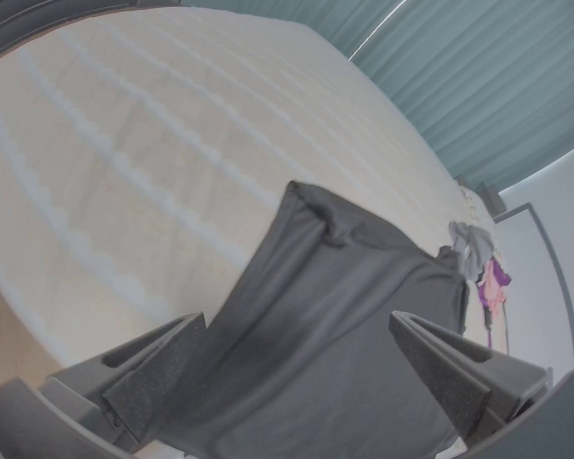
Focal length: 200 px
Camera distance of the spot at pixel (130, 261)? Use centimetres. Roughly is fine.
around 14 cm
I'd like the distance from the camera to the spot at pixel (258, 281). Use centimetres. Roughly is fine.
around 18 cm
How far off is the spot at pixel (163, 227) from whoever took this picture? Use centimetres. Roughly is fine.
around 16 cm
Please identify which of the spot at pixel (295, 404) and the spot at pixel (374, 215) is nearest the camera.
the spot at pixel (295, 404)
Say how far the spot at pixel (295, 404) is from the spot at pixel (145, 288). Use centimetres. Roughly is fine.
around 16 cm
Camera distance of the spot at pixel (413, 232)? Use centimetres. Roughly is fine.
around 39 cm
